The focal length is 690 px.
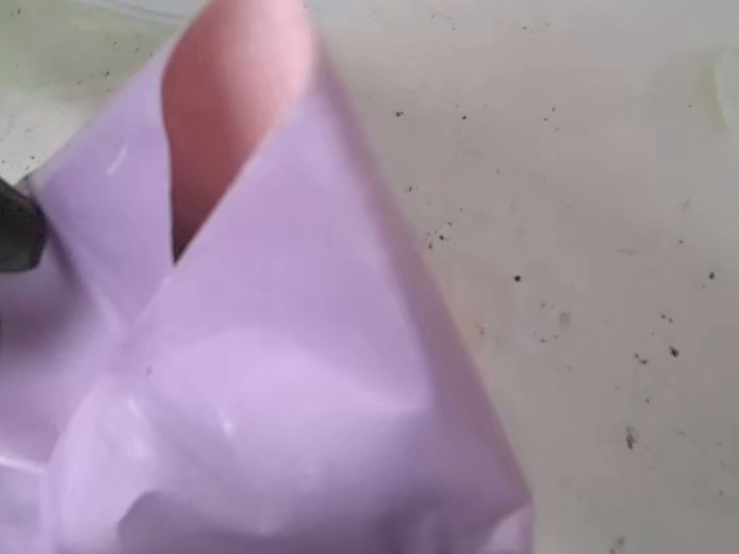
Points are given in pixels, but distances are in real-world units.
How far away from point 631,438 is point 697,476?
1.9cm

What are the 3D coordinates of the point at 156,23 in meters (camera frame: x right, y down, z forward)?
(-0.106, -0.116, 0.319)

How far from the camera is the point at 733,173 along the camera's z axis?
0.271 meters

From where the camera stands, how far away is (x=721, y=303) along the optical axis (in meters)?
0.255

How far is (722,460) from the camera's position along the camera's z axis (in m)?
0.238

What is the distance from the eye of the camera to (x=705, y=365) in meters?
0.249

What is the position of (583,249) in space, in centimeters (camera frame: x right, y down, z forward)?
(7.2, -1.0, 26.4)

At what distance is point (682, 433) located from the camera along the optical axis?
242mm

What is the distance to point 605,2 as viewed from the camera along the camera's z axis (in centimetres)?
30.1

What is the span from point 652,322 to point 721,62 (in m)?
0.104

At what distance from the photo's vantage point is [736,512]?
0.233m

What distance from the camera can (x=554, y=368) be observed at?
0.823ft

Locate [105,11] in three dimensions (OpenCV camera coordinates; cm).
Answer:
(-13.6, -12.6, 32.5)

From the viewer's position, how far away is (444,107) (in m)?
0.289
